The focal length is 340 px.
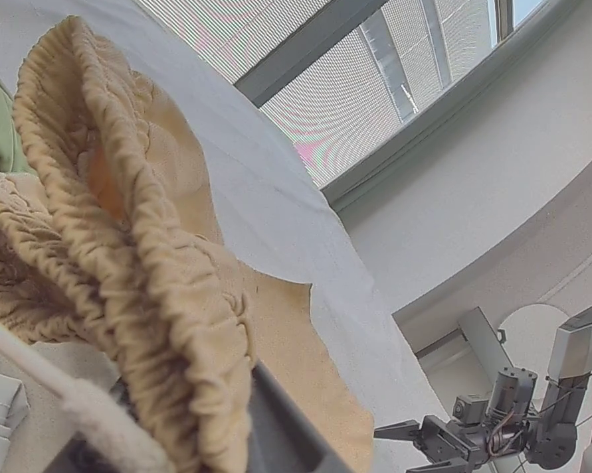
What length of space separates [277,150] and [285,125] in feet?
2.033

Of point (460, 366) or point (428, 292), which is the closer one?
point (428, 292)

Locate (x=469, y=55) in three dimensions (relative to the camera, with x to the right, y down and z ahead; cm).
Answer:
(120.3, -110.0, 204.5)

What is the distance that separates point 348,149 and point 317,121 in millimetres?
408

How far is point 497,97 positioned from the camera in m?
2.042

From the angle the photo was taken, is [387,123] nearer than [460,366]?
Yes

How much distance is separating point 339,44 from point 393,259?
4.241 ft

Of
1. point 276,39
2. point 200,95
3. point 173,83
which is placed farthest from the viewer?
point 276,39

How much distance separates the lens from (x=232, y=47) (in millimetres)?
1311

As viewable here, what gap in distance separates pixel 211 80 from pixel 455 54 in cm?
173.9

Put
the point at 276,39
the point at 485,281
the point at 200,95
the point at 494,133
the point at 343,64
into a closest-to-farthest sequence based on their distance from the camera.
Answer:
the point at 200,95 < the point at 276,39 < the point at 343,64 < the point at 494,133 < the point at 485,281

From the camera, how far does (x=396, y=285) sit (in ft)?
7.077

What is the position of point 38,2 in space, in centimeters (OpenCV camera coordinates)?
(-30.1, -28.3, 27.5)

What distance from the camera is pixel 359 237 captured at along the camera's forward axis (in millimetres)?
2281

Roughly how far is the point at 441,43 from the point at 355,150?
2.737 ft

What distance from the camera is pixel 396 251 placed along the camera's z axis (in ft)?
7.186

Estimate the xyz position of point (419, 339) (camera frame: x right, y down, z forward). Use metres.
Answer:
(0.928, 0.770, 2.612)

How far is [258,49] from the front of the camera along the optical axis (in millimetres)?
1390

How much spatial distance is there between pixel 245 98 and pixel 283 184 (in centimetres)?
62.7

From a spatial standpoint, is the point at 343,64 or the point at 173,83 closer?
the point at 173,83

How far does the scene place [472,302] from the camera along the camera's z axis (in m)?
2.522

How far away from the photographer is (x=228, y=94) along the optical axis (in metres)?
1.061

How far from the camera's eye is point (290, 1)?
1261mm
